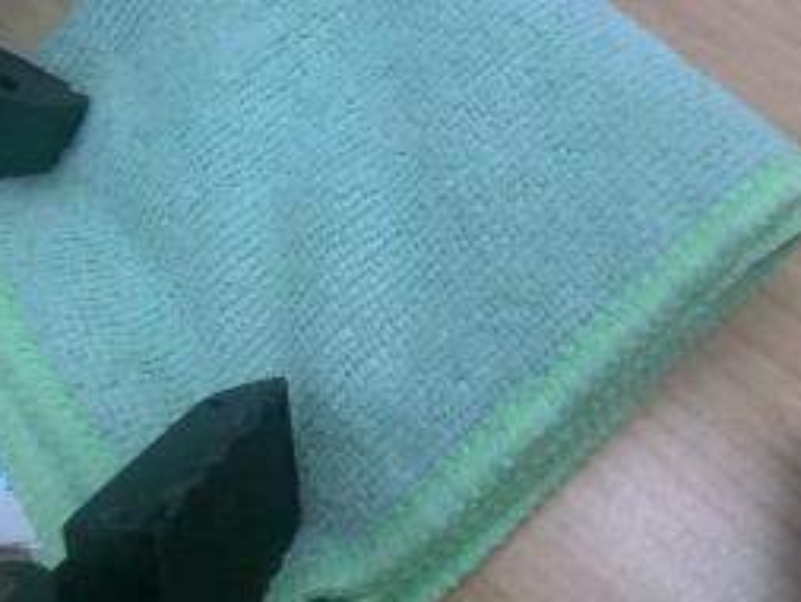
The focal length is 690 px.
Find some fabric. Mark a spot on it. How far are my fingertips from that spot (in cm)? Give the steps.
Where the fingertips would meet: pixel (559, 419), depth ≈ 11.2 cm
Fabric: pixel (428, 207), depth ≈ 9.3 cm
Ahead = object depth - fingertip depth = 9.3 - 11.2 = -1.9 cm
Right of the fingertips ≈ -1.9 cm
Down from the fingertips ≈ -3.0 cm
Distance = √(ahead² + right² + down²) = √((-1.9)² + (-1.9)² + (-3.0)²) = 4.0 cm
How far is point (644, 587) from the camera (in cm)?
9.9
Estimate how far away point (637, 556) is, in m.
0.100
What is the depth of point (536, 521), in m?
0.103
